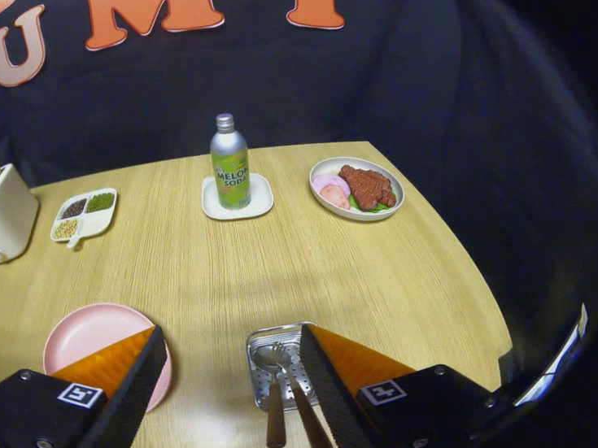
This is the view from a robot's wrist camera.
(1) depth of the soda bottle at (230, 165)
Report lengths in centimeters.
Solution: Approx. 40.2 centimeters.
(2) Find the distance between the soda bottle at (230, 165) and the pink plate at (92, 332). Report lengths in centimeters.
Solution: Approx. 36.5 centimeters.
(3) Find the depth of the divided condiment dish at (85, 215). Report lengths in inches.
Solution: Approx. 16.3 inches.
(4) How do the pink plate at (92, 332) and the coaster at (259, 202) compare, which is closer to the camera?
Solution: The pink plate.
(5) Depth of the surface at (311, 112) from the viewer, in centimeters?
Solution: Approx. 67.2 centimeters.
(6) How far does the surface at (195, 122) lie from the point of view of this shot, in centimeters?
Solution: Approx. 60.6 centimeters.
